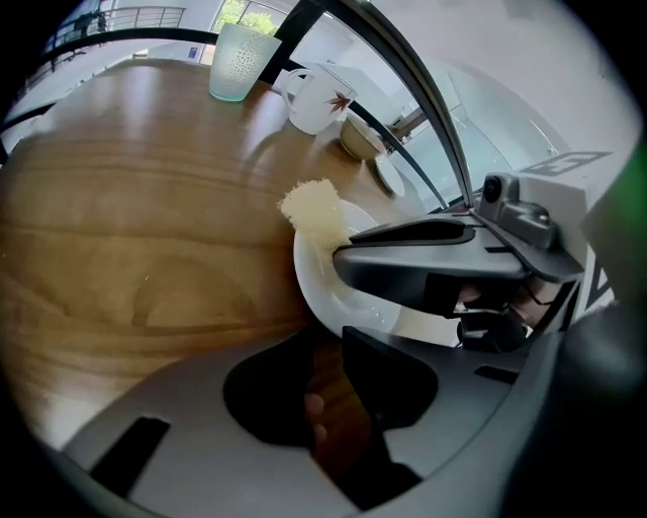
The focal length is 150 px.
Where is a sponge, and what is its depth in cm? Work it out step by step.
Pixel: (314, 211)
Edges: (298, 233), (341, 199)
Size in the image = √((341 - 298)² + (233 - 199)²) = 55 px
Real size ≈ 3.7 cm
Depth = focal length × real size / size in the image = 150 × 3.7 / 55 = 10.1 cm
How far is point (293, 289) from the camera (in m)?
0.113
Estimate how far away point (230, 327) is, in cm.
7.9
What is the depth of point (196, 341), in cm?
6.5
